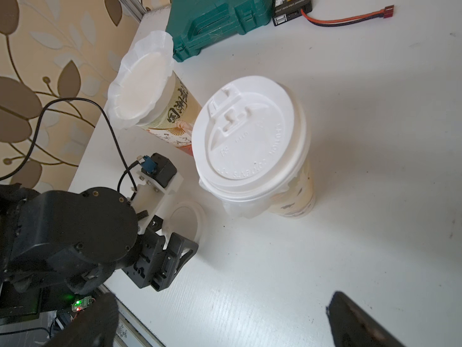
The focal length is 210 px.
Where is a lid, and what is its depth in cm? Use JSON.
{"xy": [244, 122], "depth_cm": 15.3}
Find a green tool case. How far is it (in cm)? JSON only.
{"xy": [203, 21], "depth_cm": 45.7}
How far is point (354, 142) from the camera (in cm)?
27.7
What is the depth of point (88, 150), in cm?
63.5
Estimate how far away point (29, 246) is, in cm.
14.6
